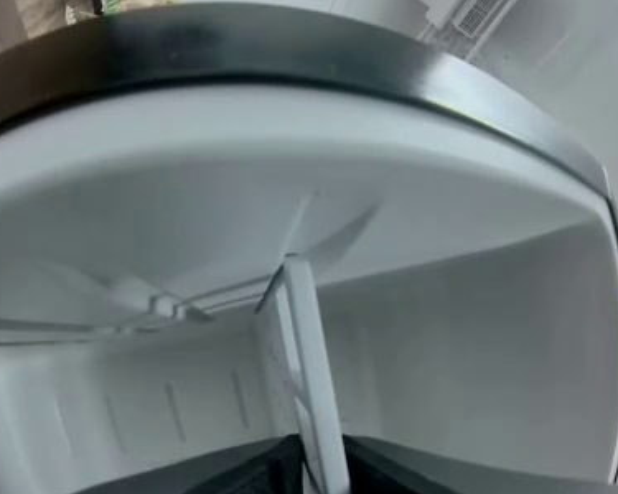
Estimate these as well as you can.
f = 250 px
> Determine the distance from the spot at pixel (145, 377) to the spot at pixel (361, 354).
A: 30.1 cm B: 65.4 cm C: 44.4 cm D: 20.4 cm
D
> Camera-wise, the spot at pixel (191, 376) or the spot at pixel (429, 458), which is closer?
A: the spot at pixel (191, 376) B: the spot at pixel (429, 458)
B
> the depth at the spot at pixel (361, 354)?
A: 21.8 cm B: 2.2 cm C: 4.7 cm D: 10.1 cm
A
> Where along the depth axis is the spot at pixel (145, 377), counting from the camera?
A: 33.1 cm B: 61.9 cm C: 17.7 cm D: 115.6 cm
C
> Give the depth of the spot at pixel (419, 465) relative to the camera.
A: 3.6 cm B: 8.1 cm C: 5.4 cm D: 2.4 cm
C
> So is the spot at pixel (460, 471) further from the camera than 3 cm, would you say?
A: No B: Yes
B
